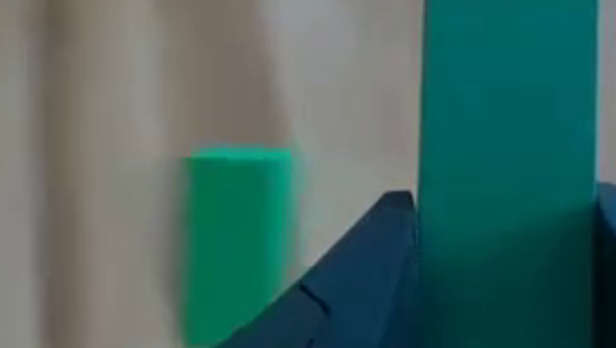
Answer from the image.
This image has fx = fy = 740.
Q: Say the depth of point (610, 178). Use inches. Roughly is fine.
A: 9
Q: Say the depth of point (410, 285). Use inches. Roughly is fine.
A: 3
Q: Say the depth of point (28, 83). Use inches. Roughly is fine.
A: 11
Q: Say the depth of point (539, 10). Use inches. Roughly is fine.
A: 4
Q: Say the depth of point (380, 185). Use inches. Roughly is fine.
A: 10
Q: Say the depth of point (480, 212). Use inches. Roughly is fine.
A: 4
